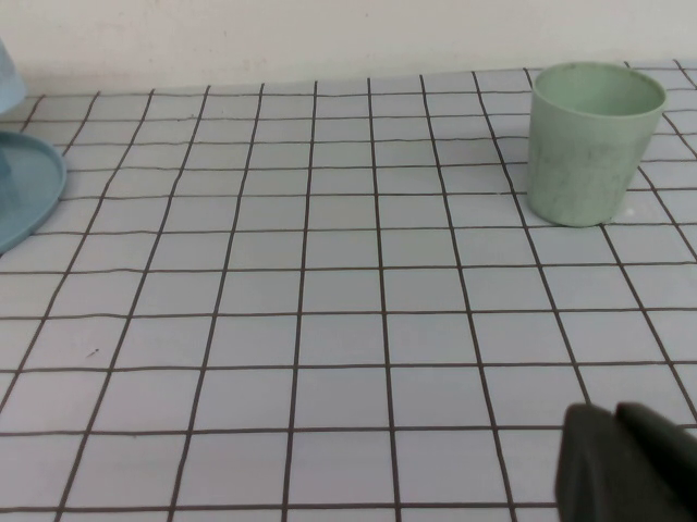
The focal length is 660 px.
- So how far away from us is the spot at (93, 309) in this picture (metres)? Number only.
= 0.357
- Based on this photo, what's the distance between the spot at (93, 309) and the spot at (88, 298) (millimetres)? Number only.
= 9
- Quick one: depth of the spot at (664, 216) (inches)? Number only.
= 16.5
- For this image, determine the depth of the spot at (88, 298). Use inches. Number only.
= 14.3
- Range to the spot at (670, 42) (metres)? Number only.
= 0.567
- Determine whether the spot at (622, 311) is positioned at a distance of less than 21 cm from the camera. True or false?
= False.
